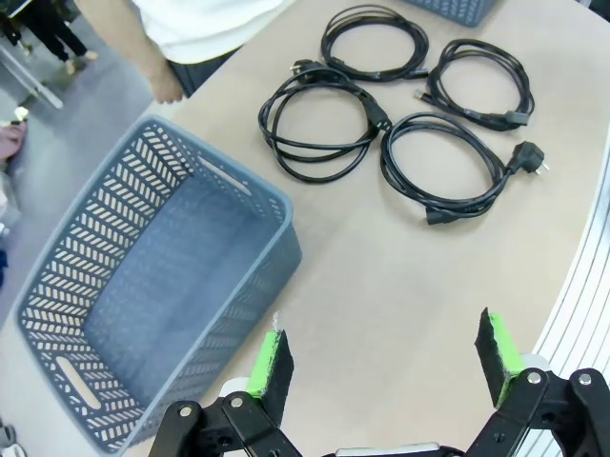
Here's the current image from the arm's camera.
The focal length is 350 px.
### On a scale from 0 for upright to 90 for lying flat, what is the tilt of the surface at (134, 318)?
89 deg

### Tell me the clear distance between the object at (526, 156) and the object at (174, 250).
12 cm

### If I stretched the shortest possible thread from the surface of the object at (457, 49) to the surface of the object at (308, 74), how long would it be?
7 cm

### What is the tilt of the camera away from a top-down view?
21 deg

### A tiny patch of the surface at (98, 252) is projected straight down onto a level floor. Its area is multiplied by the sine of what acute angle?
4 deg

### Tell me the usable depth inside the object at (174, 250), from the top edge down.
12 cm

